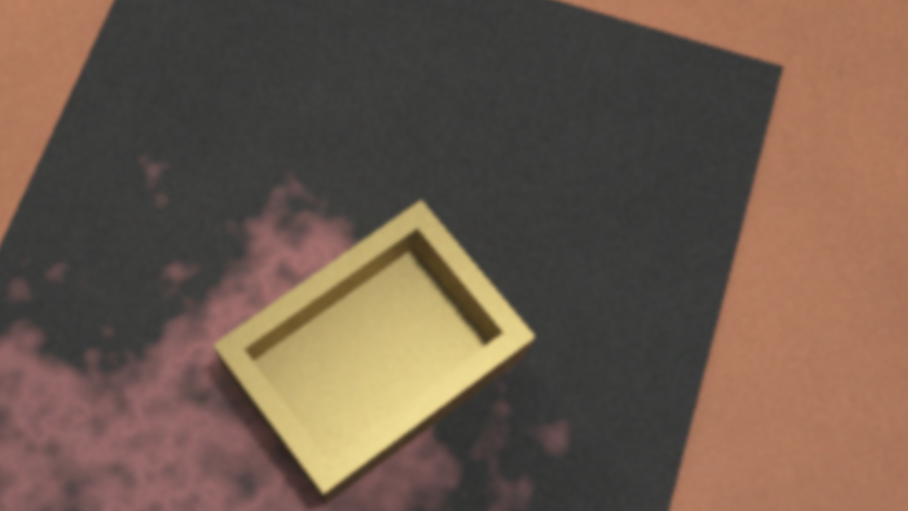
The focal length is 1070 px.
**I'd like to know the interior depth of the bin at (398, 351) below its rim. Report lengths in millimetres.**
16 millimetres

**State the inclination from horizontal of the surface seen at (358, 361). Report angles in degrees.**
0 degrees

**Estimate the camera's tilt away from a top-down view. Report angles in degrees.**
23 degrees

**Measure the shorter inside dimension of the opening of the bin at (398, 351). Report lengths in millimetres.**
41 millimetres

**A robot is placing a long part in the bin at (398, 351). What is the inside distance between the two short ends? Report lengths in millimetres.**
63 millimetres

